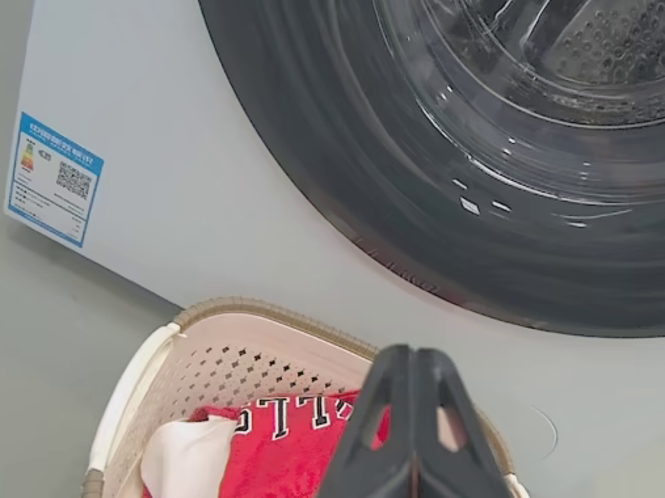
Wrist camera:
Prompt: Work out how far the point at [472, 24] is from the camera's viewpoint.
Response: 401 millimetres.

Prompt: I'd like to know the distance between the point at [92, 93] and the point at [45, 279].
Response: 194 millimetres.

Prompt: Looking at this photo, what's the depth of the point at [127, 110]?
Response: 470 millimetres.

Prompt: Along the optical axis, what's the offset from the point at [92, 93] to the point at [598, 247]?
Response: -82 millimetres.

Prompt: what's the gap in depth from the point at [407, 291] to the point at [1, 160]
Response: 151 millimetres.

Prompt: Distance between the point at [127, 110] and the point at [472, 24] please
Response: 245 millimetres.

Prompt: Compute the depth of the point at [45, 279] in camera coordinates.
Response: 585 millimetres.

